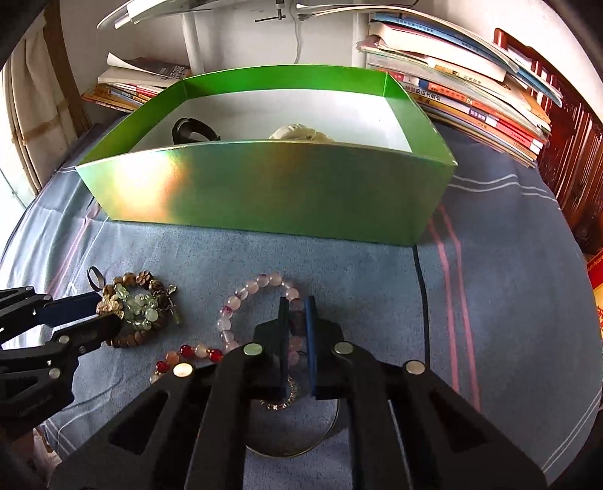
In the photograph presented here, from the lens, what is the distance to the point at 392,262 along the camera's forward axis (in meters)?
0.14

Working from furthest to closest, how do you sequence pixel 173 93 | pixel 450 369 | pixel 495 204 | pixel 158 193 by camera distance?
1. pixel 173 93
2. pixel 495 204
3. pixel 158 193
4. pixel 450 369

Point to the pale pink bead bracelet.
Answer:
(259, 284)

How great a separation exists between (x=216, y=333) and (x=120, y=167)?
5.03 inches

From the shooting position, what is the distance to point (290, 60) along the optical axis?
398 mm

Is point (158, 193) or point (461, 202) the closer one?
point (158, 193)

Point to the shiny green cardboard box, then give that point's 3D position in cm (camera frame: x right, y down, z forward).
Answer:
[264, 192], at (-1.9, -2.9, 12.8)

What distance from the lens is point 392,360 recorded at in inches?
4.29

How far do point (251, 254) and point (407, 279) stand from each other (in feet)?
0.34

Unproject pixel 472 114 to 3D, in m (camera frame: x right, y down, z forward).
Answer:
(0.250, -0.188, 0.223)

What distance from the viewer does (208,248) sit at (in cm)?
15.6

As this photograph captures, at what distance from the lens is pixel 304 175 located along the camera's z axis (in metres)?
0.11

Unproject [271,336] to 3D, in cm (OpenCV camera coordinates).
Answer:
(-1.0, 3.6, 8.5)

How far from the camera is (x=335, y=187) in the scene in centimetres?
11.7

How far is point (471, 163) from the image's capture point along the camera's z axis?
20.1cm

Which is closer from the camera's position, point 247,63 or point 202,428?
point 202,428

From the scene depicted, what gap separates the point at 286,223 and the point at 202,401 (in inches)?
4.47

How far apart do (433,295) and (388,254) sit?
0.136 feet

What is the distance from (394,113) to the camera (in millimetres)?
196
